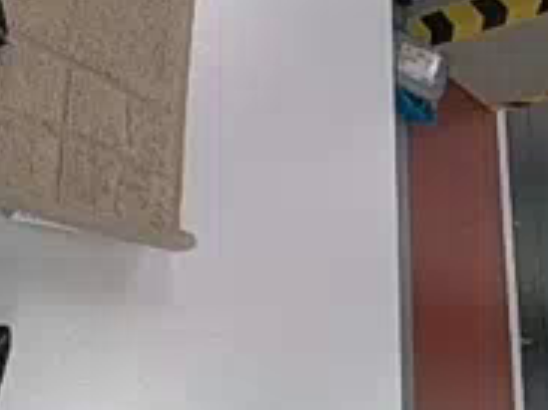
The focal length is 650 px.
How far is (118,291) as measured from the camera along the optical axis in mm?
265

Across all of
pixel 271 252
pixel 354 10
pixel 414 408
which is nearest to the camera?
pixel 271 252

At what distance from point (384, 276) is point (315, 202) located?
79mm

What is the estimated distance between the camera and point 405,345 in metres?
2.120

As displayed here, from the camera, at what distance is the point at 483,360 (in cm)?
257.4

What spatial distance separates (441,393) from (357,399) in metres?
2.022

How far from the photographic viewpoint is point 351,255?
1.293ft

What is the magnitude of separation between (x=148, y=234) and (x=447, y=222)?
2350mm

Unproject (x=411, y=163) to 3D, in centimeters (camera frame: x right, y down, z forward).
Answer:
(48.3, -14.9, 230.7)

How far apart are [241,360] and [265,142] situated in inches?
4.51

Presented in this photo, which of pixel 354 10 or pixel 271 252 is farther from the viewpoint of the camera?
pixel 354 10

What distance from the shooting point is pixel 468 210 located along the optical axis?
264.8cm

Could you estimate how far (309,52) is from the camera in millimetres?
392

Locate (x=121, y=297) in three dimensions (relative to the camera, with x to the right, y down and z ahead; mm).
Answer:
(-63, 38, 266)

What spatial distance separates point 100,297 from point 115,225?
40mm

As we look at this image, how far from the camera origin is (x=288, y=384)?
0.336 meters

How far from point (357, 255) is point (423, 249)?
6.412 ft

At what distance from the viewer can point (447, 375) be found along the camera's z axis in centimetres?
231.6

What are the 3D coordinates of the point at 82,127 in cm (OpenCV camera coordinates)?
(-7.2, -2.9, 24.2)

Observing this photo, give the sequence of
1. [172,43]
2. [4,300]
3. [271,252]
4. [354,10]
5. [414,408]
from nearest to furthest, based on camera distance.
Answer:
[4,300]
[172,43]
[271,252]
[354,10]
[414,408]

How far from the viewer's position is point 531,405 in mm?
2896

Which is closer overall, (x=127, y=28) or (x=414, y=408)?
(x=127, y=28)

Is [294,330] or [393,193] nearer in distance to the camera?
[294,330]
